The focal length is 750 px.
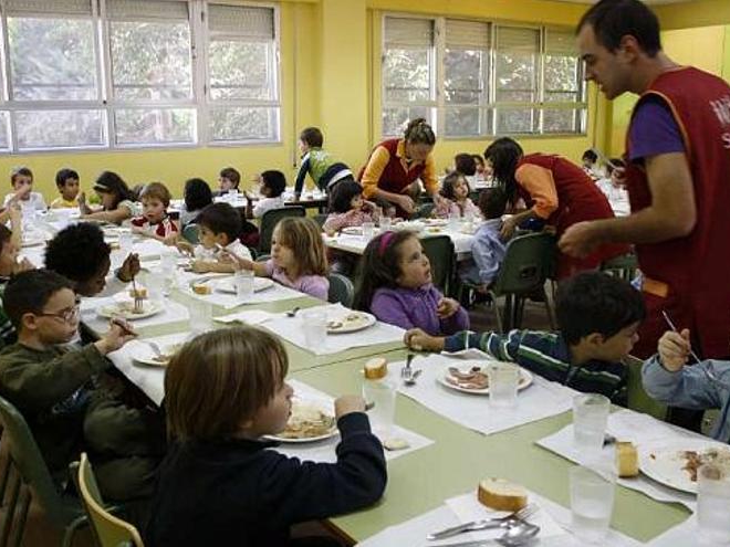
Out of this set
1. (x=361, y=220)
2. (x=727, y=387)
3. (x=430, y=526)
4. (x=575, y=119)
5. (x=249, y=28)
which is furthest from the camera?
(x=575, y=119)

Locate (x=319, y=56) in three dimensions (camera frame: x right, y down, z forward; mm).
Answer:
(-558, -2630, 9145)

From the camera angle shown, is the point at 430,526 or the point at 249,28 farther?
the point at 249,28

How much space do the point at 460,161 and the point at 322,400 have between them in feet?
21.2

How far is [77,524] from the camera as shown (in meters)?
2.01

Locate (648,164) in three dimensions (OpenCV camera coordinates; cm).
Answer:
(80, -31, 214)

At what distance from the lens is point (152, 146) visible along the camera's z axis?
27.3 feet

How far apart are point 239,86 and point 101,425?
23.3 feet

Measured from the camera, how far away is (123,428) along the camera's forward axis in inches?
92.2

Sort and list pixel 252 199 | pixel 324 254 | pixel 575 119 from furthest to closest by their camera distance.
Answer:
pixel 575 119 → pixel 252 199 → pixel 324 254

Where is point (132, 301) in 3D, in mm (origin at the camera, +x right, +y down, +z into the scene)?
(-978, 116, 3146)

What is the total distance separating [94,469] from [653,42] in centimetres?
208

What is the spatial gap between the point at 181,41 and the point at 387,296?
6.39 metres

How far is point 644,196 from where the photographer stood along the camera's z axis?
2236 millimetres

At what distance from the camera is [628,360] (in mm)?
2174

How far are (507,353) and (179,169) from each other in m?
6.78

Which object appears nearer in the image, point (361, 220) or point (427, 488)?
point (427, 488)

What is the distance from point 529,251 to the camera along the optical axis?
189 inches

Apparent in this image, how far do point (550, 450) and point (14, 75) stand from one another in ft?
24.0

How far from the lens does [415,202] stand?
6619 mm

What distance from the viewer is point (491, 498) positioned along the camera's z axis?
1.47m

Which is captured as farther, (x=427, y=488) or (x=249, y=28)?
(x=249, y=28)

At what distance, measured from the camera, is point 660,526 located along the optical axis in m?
1.41
